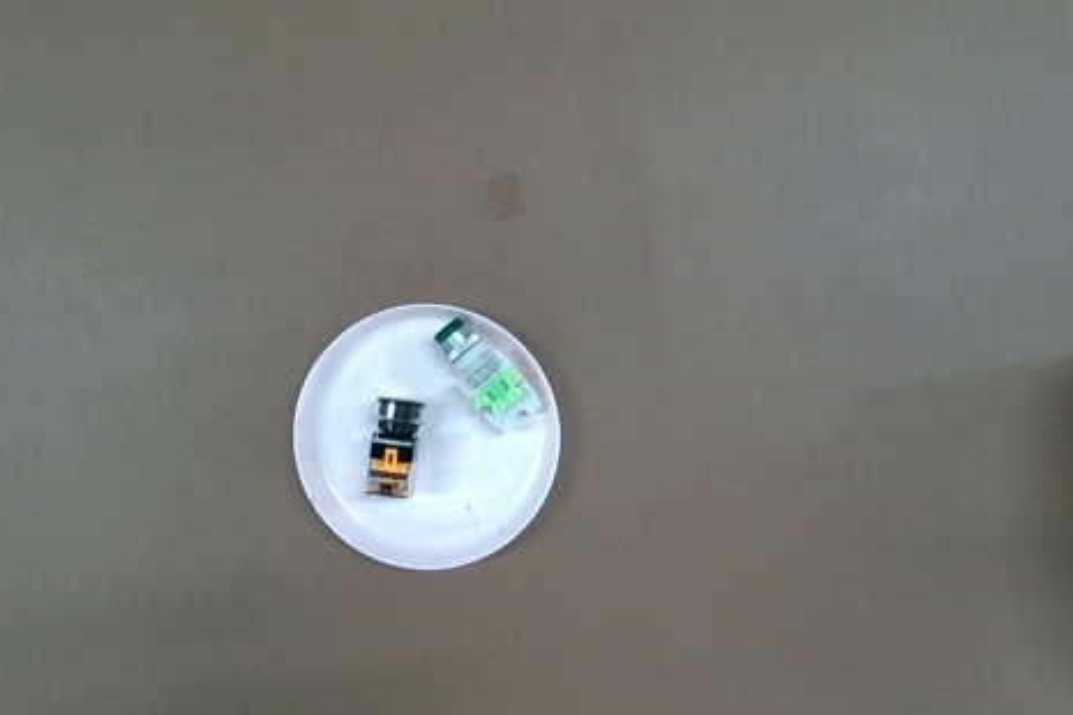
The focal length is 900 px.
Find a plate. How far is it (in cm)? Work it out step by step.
Location: (483, 480)
Endpoints: (294, 437), (559, 437)
Size in pixels = 559 - 294 = 265 px
Real size ~ 18.5 cm
Depth = focal length * real size / size in pixels = 900 * 18.5 / 265 = 62.8 cm
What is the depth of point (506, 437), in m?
0.633
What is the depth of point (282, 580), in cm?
64.3
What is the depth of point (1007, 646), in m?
0.641
